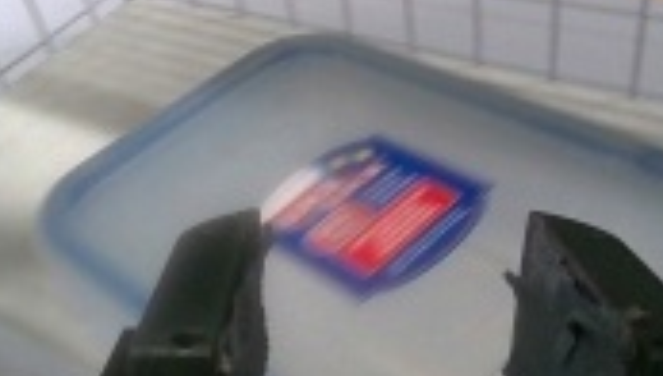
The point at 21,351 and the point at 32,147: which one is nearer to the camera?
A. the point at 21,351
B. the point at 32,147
A
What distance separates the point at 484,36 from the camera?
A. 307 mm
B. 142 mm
A
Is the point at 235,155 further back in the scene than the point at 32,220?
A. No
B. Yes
A
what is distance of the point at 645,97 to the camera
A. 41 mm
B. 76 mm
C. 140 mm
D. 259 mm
D
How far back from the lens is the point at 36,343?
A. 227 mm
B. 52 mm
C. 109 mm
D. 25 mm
A
